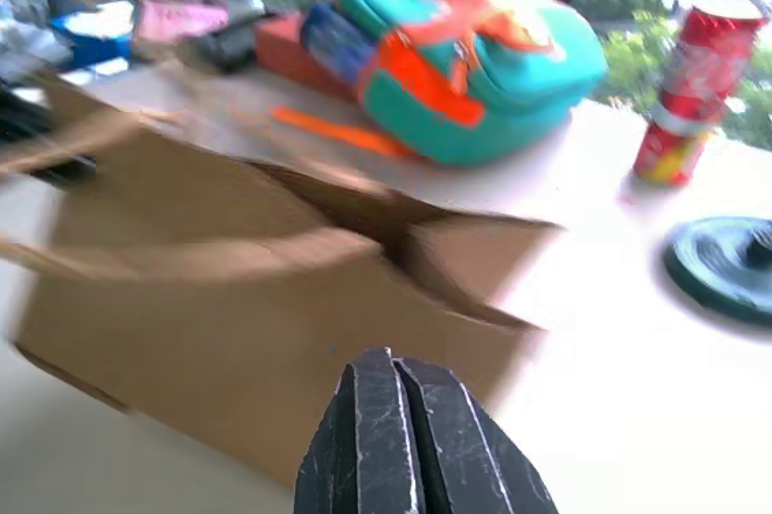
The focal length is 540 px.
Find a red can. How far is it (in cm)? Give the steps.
Position in the image: (708, 62)
Endpoints: (664, 75), (724, 100)
Span in the image = sqrt((724 - 664)^2 + (100 - 75)^2) = 65 px
Actual span ≈ 4.9 cm
Distance from the camera = focal length * actual span / span in the image = 540 * 4.9 / 65 = 40.7 cm
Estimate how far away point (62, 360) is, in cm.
23.7
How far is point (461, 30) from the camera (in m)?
0.443
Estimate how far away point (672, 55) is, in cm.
43.0
